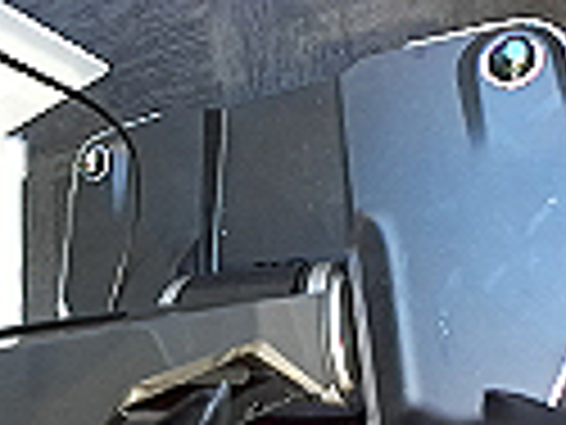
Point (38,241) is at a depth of 1.028 m.
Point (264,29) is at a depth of 0.836 m.
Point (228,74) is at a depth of 0.864 m.
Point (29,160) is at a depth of 1.074 m.
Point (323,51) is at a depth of 0.784 m.
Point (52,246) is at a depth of 1.011 m.
